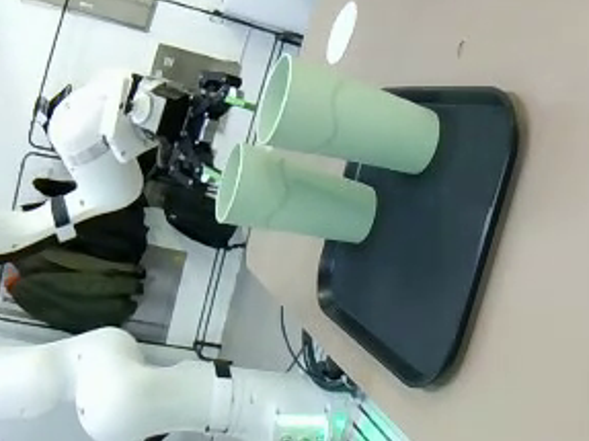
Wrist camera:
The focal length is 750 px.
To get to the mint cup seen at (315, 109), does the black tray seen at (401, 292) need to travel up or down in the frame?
up
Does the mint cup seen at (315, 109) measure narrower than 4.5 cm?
no
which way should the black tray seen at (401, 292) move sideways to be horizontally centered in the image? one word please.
left
